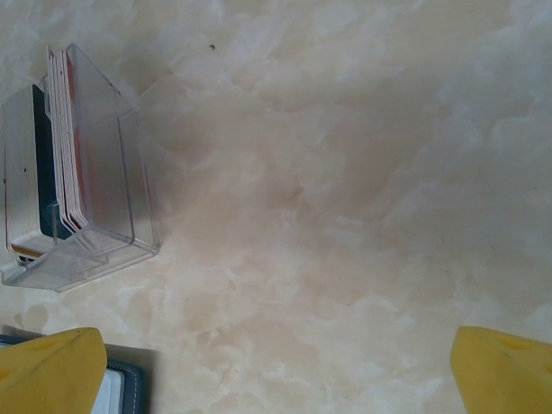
Q: How far into the scene is the spot at pixel (183, 373), counting from the camera?
A: 19.4 cm
Q: quick q: the spot at pixel (334, 68) under 8.1 cm from the cam?
A: no
Q: What's the camera depth reading for the spot at pixel (61, 75)?
A: 16.8 cm
Q: How much larger is the depth of the spot at pixel (348, 299) than that of the spot at pixel (92, 388)?
A: 7.6 cm
Q: How far does the camera sit from the spot at pixel (493, 395)?
A: 7.7 cm
Q: how about the spot at pixel (190, 108), is it farther than 9.8 cm from the camera
A: yes
